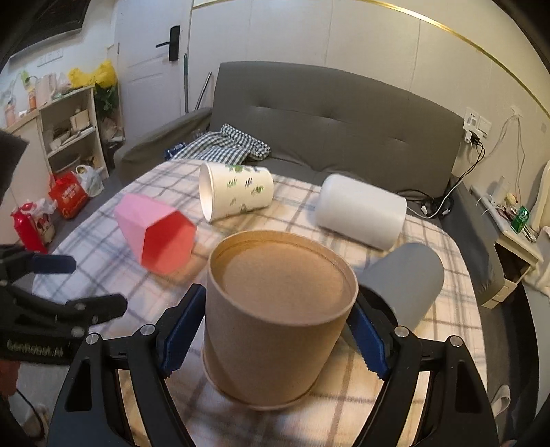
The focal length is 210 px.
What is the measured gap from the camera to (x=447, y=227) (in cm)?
63.0

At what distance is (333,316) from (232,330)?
0.042 m

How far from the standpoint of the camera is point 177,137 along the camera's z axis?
0.823 meters

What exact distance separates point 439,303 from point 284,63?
96.6 centimetres

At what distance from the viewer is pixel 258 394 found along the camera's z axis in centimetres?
9.3

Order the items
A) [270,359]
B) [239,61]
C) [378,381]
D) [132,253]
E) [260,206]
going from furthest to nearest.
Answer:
[239,61] > [260,206] > [132,253] > [378,381] > [270,359]

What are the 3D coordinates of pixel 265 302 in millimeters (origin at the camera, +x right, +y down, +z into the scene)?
(-4, 31, 89)

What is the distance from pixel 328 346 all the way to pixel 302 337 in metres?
0.024

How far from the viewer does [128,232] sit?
0.555 ft

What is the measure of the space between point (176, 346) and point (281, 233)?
83 millimetres

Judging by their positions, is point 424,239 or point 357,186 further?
point 424,239

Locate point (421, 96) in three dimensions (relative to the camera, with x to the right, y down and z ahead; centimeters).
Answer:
(63.3, -58.4, 61.4)

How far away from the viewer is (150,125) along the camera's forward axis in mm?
1263

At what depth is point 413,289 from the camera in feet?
0.415

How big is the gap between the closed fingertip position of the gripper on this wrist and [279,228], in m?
0.136

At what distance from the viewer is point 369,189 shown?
0.224 meters

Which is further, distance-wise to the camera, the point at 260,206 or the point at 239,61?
the point at 239,61

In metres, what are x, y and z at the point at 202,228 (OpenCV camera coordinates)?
(-0.088, -0.003, 0.246)

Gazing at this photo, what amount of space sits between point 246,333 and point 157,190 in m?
0.302

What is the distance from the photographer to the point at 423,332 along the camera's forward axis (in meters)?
0.162

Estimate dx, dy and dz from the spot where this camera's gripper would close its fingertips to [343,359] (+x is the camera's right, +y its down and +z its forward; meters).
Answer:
(0.055, 0.070, 0.017)

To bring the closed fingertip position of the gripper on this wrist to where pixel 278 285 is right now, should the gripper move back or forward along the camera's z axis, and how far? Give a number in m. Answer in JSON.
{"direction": "back", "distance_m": 0.031}

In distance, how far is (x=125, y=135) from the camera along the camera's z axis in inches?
56.16

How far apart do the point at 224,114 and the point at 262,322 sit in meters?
1.049

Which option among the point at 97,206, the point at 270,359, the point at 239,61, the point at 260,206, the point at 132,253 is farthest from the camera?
the point at 97,206

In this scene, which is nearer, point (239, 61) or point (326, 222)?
point (326, 222)

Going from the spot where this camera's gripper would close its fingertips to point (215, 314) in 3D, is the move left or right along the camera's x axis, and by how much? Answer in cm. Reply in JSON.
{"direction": "left", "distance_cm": 2.7}
